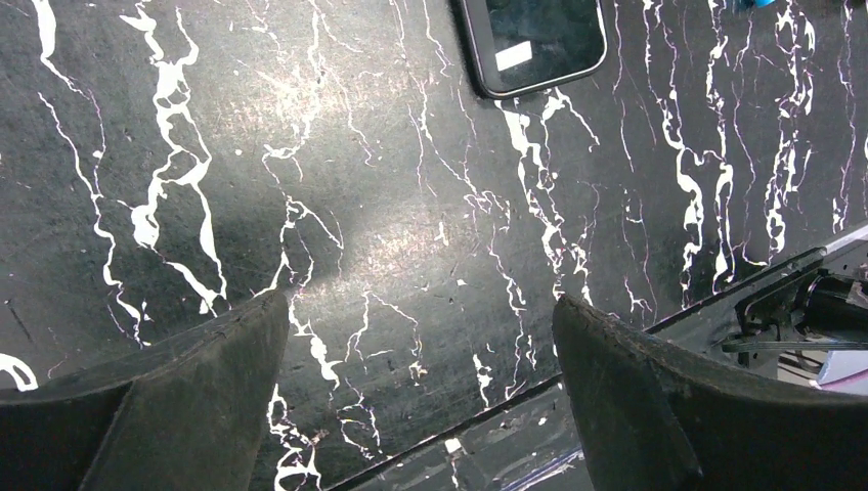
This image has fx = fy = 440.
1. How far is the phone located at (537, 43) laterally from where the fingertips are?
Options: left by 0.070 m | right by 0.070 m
right by 0.070 m
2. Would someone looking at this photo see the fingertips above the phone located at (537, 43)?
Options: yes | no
no
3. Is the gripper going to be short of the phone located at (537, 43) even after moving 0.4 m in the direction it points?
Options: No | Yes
No
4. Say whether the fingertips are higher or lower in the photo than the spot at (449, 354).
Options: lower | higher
higher
